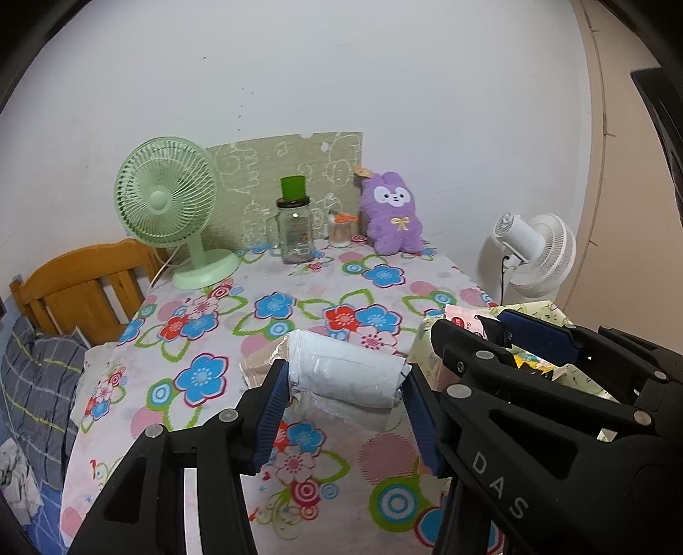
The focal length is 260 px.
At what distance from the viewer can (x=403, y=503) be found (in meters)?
0.179

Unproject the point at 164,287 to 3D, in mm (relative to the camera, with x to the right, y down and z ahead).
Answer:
(-415, -25, 504)

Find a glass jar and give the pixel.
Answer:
(294, 229)

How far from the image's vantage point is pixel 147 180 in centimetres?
31.9

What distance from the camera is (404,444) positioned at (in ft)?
0.761

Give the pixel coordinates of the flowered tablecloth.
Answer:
(273, 337)

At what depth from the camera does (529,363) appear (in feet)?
0.761

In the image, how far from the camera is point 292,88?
46.5 centimetres

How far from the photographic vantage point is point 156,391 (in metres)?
0.276

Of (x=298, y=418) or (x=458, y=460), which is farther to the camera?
(x=298, y=418)

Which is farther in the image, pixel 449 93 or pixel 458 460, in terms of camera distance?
pixel 449 93

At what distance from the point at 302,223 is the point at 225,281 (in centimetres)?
20.4

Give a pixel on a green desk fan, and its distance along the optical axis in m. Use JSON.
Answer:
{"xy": [165, 204], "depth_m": 0.353}

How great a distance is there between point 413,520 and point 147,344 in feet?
1.485

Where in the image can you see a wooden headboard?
(81,281)

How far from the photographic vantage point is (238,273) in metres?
0.541

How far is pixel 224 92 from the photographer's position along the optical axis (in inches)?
16.88

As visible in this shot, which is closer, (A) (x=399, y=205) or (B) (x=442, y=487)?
(B) (x=442, y=487)

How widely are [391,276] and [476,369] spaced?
44.7 cm

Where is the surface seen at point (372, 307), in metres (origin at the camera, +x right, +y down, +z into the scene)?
(0.045, 0.014, 0.429)

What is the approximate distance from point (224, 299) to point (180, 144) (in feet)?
0.981
